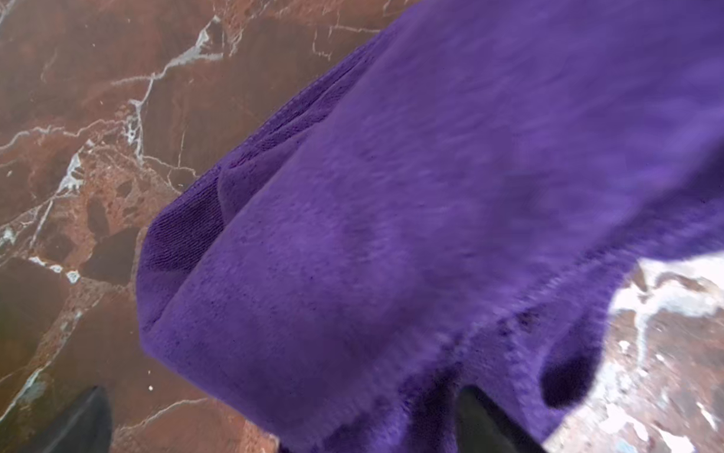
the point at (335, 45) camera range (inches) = 7.8
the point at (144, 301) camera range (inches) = 6.4
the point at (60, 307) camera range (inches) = 6.7
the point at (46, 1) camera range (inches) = 7.1
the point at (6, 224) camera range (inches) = 6.7
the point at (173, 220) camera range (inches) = 6.7
